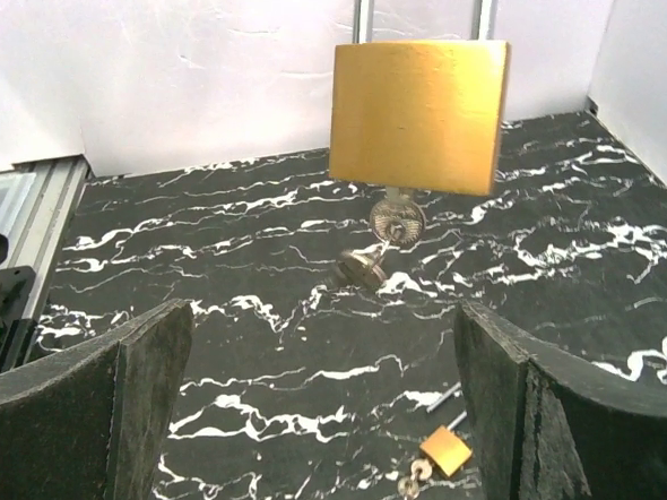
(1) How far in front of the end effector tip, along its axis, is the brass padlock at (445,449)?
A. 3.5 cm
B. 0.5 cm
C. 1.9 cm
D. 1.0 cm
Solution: A. 3.5 cm
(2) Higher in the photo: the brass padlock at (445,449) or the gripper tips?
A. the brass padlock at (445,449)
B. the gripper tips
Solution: B. the gripper tips
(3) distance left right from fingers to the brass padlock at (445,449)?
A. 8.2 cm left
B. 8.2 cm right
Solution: B. 8.2 cm right
